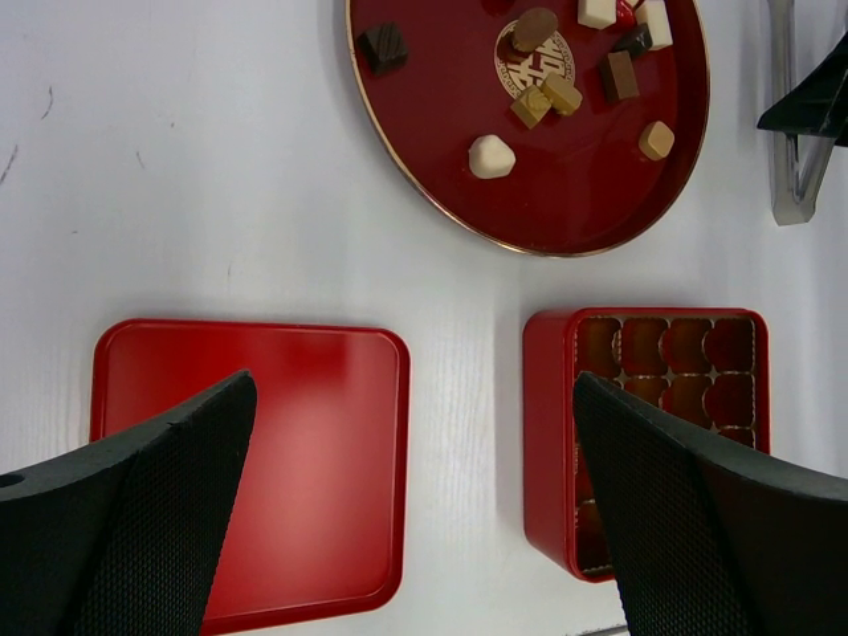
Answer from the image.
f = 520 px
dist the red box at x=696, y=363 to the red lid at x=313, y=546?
30.3 cm

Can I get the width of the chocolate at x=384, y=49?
2.8 cm

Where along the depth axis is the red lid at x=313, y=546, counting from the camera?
33.3 cm

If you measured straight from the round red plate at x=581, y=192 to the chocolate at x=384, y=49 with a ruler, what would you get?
17.9 cm

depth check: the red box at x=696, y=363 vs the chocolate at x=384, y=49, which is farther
the red box

